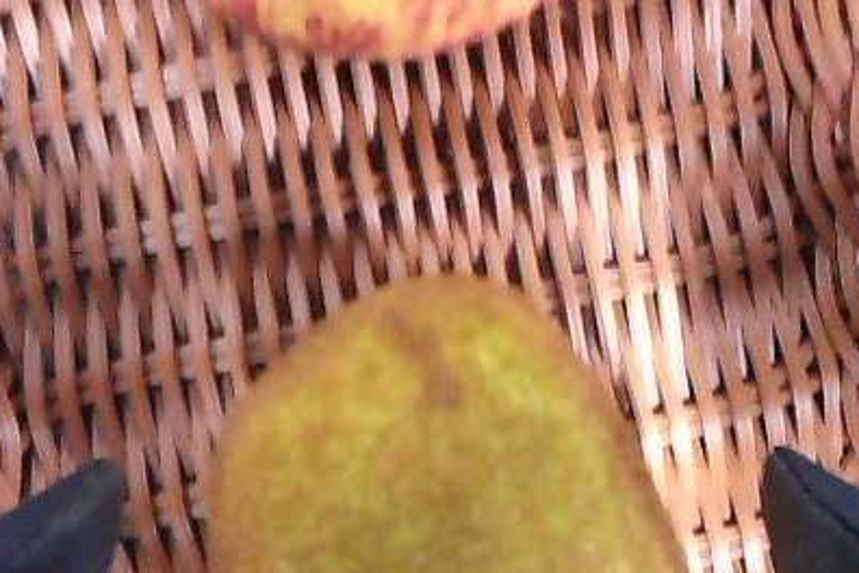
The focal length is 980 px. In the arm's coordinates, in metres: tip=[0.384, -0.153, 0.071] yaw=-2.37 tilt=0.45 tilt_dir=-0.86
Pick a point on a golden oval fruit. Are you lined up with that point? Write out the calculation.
Golden oval fruit: pixel (452, 528)
Spot straight below the gripper: (453, 481)
Error right in the picture ≈ -0.001 m
Error up in the picture ≈ -0.004 m
Picture right, in the arm's axes = (cos(yaw), sin(yaw)) = (cos(-2.37), sin(-2.37)) = (-0.717, -0.697)
Picture up, in the arm's axes = (-sin(yaw), cos(yaw)) = (0.697, -0.717)
Move = error right · picture right + error up · picture up = -0.001 · (-0.717, -0.697) + (-0.004) · (0.697, -0.717) = (-0.002, 0.004) m
Target = tip + move = (0.384, -0.153) + (-0.002, 0.004) = (0.382, -0.149) m
Length of the move = √((-0.002)² + 0.004²) = 0.004 m
Lined up (within 0.02 m)? 0.004 < 0.02, so yes
